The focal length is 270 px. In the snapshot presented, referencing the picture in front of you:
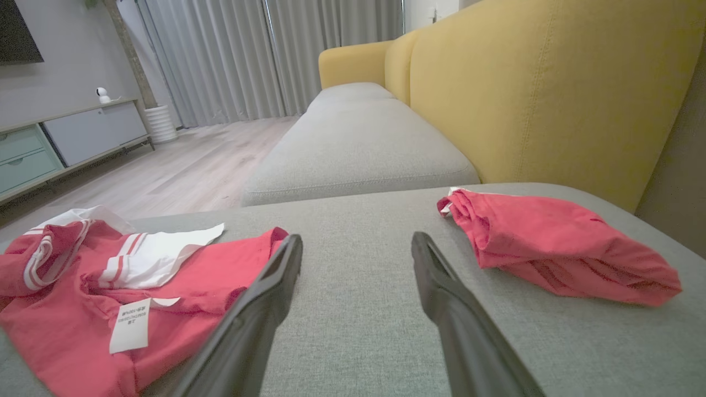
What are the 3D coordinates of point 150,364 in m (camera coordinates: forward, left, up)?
(0.174, 0.134, -0.095)

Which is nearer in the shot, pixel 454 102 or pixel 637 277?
pixel 637 277

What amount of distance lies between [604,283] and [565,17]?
0.43m

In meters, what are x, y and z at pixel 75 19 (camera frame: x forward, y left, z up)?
(2.188, 2.433, 1.764)

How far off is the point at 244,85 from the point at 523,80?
368.4cm

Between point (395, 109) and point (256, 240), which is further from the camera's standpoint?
point (395, 109)

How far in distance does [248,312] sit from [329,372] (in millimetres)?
136

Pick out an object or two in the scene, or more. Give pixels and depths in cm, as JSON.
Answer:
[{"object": "garment", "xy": [71, 309], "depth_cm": 23.0}]

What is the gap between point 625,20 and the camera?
382 millimetres

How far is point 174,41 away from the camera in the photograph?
3136mm

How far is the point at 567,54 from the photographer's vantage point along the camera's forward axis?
411 millimetres

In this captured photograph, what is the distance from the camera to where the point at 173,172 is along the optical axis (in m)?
1.93

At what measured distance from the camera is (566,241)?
20.1 centimetres

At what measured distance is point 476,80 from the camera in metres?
0.62

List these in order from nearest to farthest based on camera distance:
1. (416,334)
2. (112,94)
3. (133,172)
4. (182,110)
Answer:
(416,334)
(133,172)
(112,94)
(182,110)

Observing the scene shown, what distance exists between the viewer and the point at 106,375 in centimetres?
16.4

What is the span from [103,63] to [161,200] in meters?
2.13

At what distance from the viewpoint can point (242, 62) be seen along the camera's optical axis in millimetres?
3283
